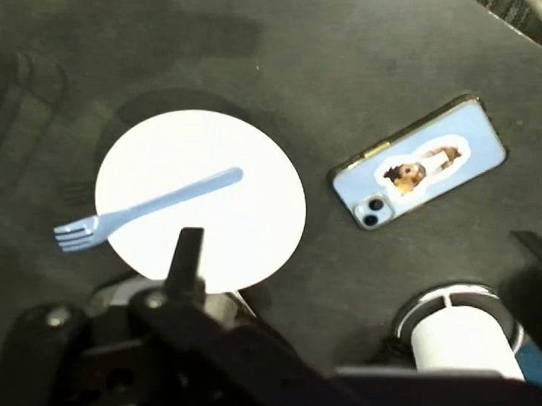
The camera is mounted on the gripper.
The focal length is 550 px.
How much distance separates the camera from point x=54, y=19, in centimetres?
~49.6 cm
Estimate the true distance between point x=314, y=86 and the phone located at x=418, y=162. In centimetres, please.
~12.3 cm
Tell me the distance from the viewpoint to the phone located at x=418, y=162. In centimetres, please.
~52.7 cm
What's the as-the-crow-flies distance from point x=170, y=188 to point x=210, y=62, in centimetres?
~12.3 cm
